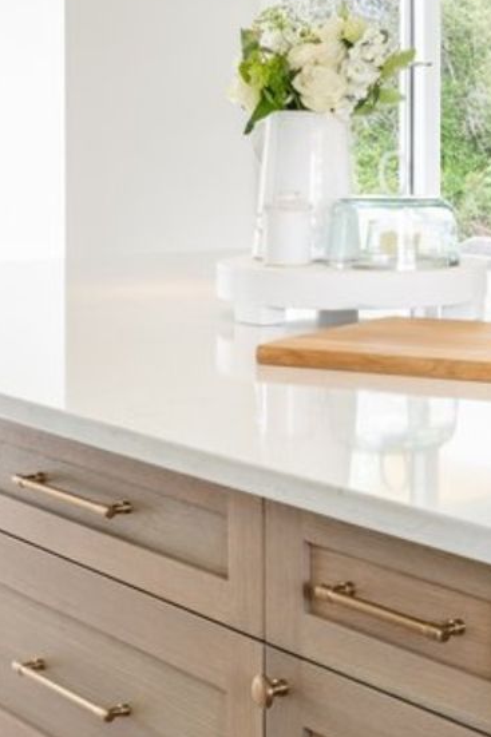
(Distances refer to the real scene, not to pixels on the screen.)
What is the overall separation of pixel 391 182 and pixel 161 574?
5600mm

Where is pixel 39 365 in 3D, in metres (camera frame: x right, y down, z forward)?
(-0.25, 0.00, 2.20)

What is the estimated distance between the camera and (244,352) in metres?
2.32

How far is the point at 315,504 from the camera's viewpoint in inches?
58.3

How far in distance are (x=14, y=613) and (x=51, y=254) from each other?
4.40 m

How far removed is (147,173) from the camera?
6450mm

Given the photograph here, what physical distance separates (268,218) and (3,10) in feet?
13.7

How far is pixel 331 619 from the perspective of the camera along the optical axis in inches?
60.1

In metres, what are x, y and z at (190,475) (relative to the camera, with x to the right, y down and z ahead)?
(-0.05, 0.10, 1.68)

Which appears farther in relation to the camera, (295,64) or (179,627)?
(295,64)

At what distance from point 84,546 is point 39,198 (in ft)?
15.2

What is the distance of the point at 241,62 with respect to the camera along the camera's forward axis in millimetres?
2777

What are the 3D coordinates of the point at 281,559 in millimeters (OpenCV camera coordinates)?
(32, 169, 1577)

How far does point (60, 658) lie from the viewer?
199 centimetres

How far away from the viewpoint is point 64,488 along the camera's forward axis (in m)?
1.97

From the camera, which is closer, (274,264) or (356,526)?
(356,526)

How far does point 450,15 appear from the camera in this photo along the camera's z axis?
7329 mm

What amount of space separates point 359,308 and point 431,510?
4.03ft

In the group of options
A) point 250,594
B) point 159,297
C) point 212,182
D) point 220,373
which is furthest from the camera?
point 212,182

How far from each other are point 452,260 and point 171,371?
0.71 meters

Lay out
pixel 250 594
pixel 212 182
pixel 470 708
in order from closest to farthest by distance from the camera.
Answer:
1. pixel 470 708
2. pixel 250 594
3. pixel 212 182

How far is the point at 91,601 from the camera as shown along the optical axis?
6.27 ft

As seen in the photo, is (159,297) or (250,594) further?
(159,297)
